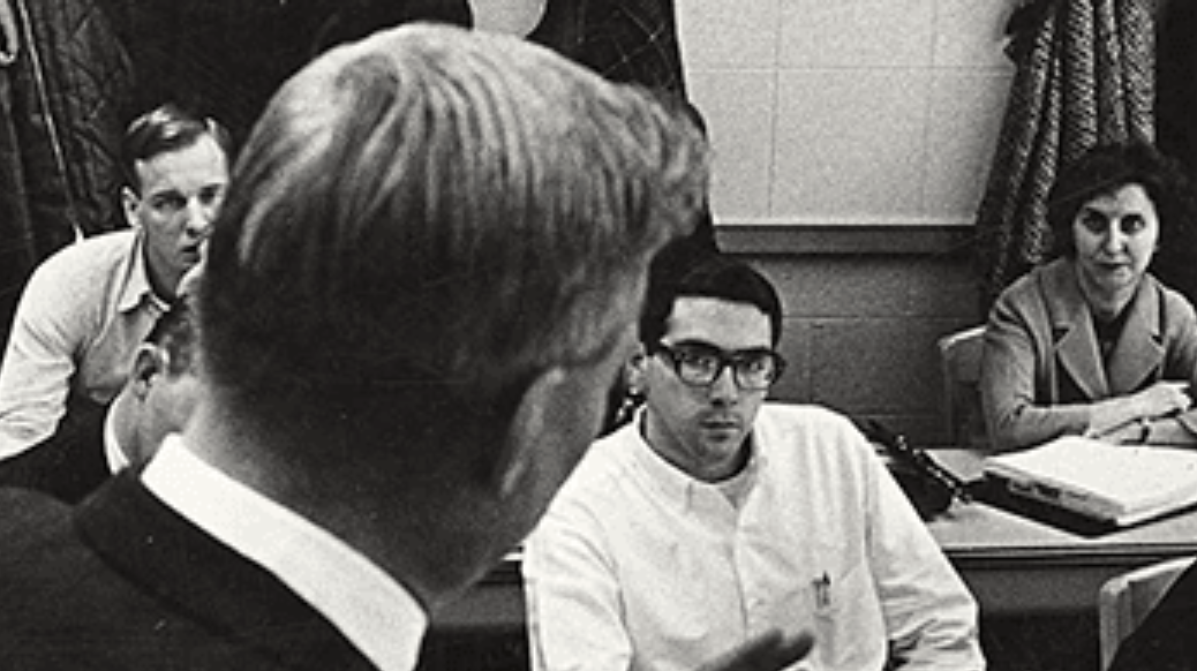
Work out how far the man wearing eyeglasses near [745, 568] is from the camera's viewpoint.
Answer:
3.33 metres
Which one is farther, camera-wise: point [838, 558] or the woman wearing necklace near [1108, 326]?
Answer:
the woman wearing necklace near [1108, 326]
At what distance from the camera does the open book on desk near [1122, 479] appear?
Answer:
4.05 metres
